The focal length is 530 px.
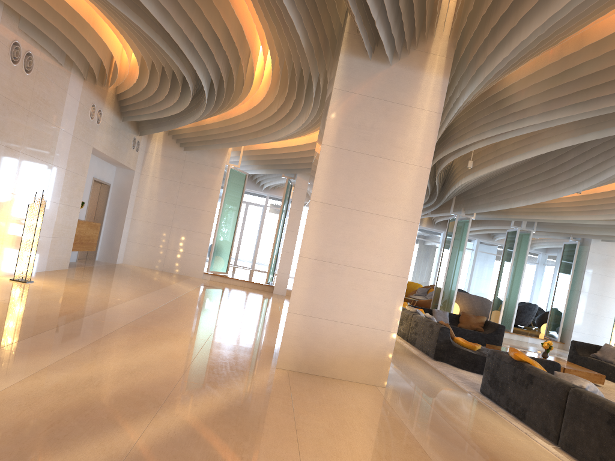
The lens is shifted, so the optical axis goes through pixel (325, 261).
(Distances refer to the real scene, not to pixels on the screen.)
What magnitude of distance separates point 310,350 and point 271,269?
1034 centimetres

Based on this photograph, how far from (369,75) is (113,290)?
596 cm

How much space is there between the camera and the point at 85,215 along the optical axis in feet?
42.5

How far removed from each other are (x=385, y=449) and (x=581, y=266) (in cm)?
1477

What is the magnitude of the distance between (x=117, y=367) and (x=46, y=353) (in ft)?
2.01

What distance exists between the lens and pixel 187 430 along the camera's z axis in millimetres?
3472

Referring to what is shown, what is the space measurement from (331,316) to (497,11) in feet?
11.2

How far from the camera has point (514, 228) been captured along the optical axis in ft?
58.2

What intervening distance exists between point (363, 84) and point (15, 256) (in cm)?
648

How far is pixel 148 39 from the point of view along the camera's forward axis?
23.9 feet

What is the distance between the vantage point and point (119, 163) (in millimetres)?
13439

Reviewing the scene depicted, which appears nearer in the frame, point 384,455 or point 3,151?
point 384,455

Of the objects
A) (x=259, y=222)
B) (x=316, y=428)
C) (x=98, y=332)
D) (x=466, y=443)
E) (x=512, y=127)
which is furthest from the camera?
(x=259, y=222)

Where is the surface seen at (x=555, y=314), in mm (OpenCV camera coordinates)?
(7390, 1709, 17165)

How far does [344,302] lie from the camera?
19.3ft

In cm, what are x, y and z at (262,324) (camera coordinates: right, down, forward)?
(-105, 105, 888)

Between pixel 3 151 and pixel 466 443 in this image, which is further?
pixel 3 151

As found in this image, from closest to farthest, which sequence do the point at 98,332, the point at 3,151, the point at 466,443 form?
the point at 466,443 < the point at 98,332 < the point at 3,151

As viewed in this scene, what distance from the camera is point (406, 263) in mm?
5945

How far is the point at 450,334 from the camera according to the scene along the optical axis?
29.2 ft

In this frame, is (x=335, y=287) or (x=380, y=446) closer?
(x=380, y=446)

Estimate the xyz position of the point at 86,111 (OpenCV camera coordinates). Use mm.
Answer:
(-4681, -2935, 10423)

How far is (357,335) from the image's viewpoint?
233 inches
